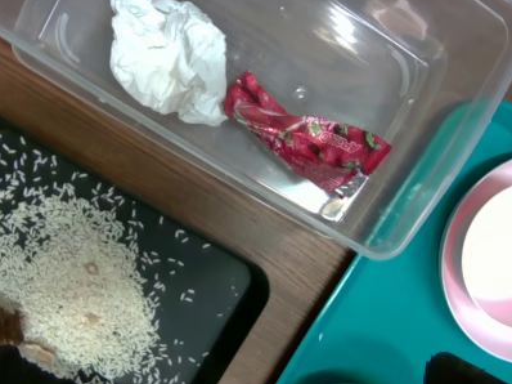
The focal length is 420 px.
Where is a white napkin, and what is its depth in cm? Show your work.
Position in the image: (169, 40)
Opposite edges: (111, 58), (224, 56)
Size in the image = sqrt((224 - 111)**2 + (58 - 56)**2) = 113 px
Actual size ~ 8.4 cm
Distance from the camera = focal length * actual size / size in the image = 420 * 8.4 / 113 = 31.2 cm
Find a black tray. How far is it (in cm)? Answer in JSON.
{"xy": [212, 324], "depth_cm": 36.5}
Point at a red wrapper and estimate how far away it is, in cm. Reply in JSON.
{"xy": [329, 150], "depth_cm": 30.6}
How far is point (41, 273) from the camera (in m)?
0.348
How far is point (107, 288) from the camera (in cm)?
35.3
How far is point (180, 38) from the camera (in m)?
0.310
